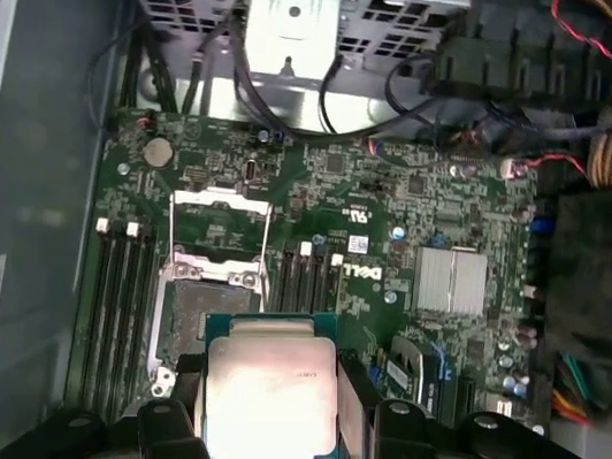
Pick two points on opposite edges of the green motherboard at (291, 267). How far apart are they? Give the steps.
Real span ≈ 30.2 cm
Edge pixels: (85, 264), (524, 271)
Apparent span = √((524 - 85)² + (271 - 264)²) = 439 px
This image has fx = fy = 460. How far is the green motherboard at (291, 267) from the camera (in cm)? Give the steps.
Distance from the camera = focal length × real span / apparent span = 460 × 30.2 / 439 = 31.6 cm
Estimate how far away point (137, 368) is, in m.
0.308
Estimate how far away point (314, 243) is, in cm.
30.8
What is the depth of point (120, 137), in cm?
32.3
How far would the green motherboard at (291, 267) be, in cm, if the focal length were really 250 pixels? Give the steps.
Distance from the camera = focal length × real span / apparent span = 250 × 30.2 / 439 = 17.2 cm
